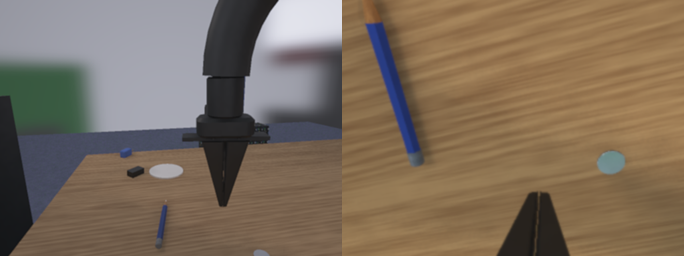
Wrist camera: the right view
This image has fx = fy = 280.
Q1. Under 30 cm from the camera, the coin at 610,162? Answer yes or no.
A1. Yes

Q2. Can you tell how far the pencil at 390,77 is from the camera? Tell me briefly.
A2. It's roughly 19.6 cm from the lens.

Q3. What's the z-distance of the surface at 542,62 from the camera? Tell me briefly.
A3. Around 18.7 cm.

